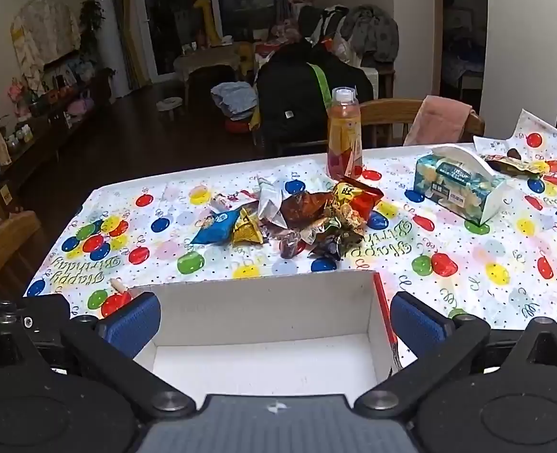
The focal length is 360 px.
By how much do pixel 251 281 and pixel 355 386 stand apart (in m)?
0.173

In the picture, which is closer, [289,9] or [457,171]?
[457,171]

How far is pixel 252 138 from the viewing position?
8.993ft

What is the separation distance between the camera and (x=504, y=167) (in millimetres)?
705

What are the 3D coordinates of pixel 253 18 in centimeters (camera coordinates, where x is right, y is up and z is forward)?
(-34.4, 292.0, 443.2)

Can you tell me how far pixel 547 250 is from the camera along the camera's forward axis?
49.2 cm

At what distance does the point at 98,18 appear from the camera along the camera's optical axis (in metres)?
3.713

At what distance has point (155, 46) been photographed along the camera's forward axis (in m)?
4.504

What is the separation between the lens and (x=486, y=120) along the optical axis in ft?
4.066

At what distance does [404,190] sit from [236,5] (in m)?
4.778

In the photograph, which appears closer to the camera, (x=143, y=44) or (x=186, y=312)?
(x=186, y=312)

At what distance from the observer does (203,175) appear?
80.4 centimetres

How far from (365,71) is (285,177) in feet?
5.401

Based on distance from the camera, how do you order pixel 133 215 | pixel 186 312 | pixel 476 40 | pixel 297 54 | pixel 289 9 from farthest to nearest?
pixel 289 9
pixel 476 40
pixel 297 54
pixel 133 215
pixel 186 312

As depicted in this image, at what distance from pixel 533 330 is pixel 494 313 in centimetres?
43.0

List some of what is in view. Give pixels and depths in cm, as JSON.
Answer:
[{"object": "orange drink bottle", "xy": [345, 135], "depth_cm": 66.6}, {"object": "white box", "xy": [260, 312], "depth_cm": 40.8}, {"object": "tissue box", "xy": [459, 182], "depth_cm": 57.1}]

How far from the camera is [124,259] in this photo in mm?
591

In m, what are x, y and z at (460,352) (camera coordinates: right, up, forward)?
(0.042, -0.030, 0.072)
